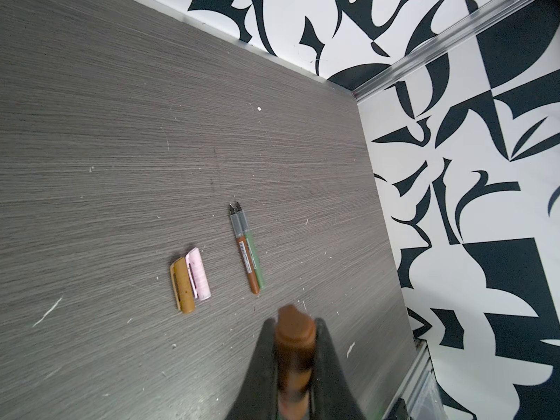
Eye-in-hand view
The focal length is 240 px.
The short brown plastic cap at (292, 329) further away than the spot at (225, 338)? No
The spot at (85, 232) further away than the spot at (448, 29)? No
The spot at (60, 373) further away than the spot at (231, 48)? No
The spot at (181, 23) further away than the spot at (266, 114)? No
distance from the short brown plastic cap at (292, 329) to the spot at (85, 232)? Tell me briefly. That's roughly 255 millimeters.
